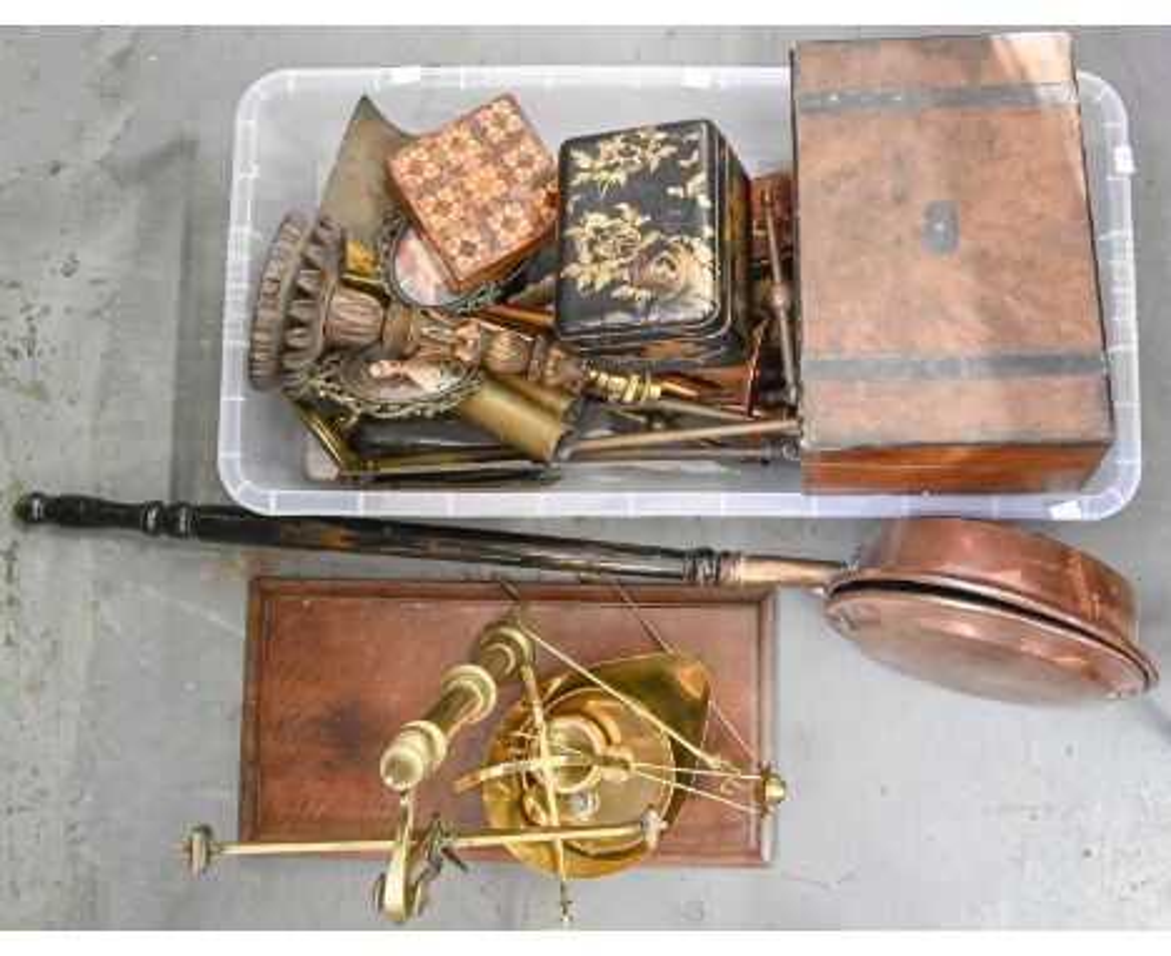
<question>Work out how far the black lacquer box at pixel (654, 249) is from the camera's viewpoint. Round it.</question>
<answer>Around 70 inches</answer>
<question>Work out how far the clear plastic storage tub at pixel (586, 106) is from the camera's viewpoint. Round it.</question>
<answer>Around 78 inches</answer>
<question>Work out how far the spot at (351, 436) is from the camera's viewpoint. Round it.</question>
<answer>Around 75 inches</answer>
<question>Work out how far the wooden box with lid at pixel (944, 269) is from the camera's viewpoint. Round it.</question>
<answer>Around 69 inches</answer>
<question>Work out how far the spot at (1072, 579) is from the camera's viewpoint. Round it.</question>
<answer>Around 66 inches</answer>
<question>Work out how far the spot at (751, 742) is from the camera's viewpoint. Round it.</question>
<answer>Around 75 inches</answer>
